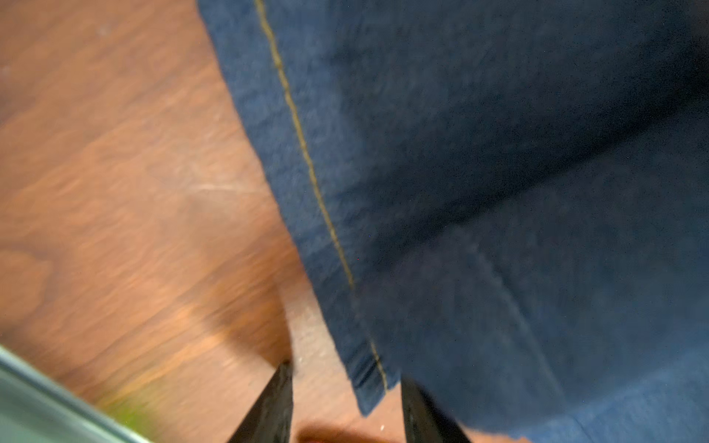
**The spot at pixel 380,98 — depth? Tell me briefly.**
It's about 2.4 inches away.

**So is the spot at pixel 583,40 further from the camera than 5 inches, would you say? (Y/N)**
N.

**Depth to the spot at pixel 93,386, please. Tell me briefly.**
It's 3.4 inches away.

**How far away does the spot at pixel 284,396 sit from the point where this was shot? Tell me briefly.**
About 3.1 inches from the camera.

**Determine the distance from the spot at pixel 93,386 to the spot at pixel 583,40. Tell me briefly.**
Around 7.0 inches.

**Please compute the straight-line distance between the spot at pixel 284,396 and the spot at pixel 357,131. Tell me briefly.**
Straight line: 3.0 inches.

